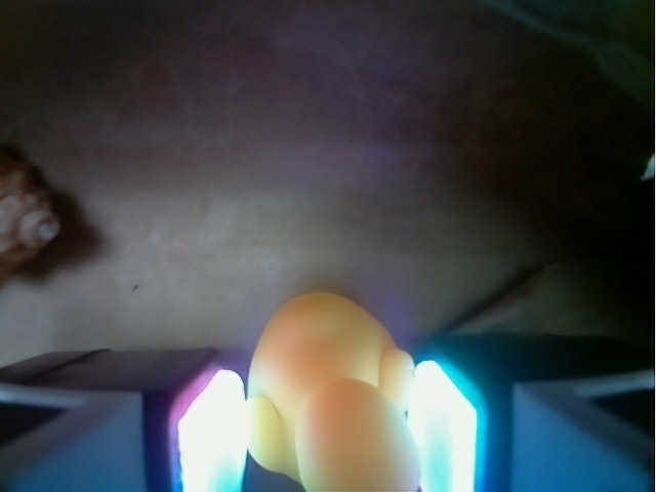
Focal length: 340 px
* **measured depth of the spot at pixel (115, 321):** 0.08 m.
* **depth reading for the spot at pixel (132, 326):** 0.08 m.
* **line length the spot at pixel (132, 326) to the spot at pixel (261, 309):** 0.03 m.
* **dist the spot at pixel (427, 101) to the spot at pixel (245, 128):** 0.04 m.
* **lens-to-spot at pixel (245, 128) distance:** 0.07 m.
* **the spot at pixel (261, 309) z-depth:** 0.08 m.
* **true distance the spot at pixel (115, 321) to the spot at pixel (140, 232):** 0.02 m.
